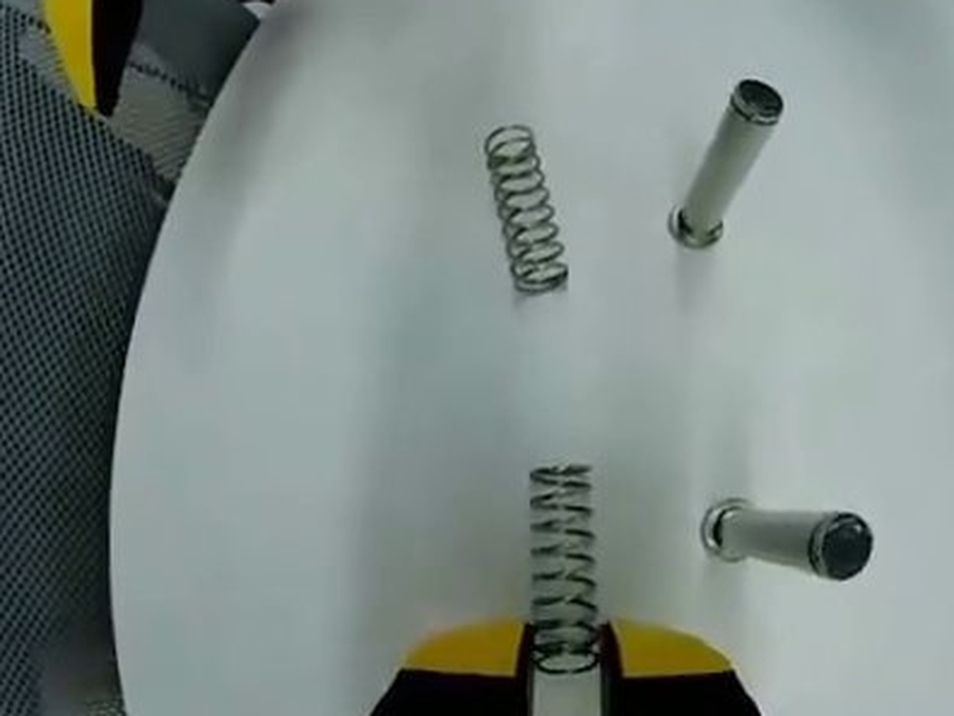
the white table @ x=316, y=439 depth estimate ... 5 in
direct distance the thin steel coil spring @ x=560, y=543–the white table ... 3 in
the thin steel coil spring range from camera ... 5 in
